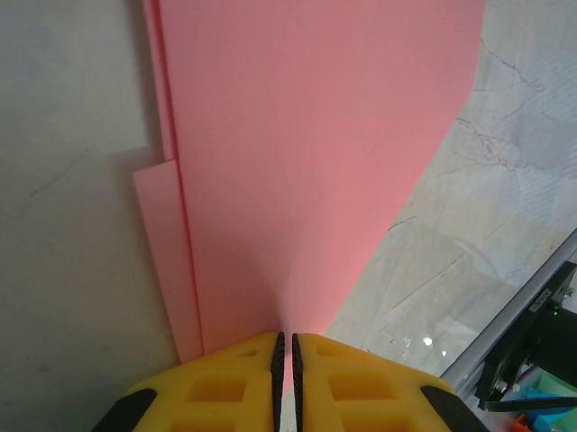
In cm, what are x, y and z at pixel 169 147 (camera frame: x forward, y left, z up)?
(5.7, 1.8, 1.1)

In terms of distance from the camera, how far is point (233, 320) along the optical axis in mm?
81

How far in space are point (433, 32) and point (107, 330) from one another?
102 millimetres

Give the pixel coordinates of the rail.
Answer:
[499,321]

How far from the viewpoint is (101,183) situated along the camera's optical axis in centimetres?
5.2

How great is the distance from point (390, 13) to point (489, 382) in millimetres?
321

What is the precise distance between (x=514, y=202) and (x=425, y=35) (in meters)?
0.140

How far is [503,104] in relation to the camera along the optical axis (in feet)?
0.446

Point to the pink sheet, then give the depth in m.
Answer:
[306,162], 0.080 m

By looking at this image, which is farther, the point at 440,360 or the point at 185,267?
the point at 440,360

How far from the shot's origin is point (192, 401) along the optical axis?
0.208ft

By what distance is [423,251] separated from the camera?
0.135 metres

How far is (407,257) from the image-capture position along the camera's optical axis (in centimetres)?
12.7

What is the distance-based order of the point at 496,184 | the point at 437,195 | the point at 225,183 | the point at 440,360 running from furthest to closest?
the point at 440,360 → the point at 496,184 → the point at 437,195 → the point at 225,183

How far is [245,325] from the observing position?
0.085m

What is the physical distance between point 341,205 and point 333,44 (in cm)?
3.9

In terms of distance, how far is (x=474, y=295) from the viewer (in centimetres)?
20.2

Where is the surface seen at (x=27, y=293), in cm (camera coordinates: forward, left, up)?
(5.1, 3.7, -1.1)

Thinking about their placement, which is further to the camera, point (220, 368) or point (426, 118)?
point (426, 118)
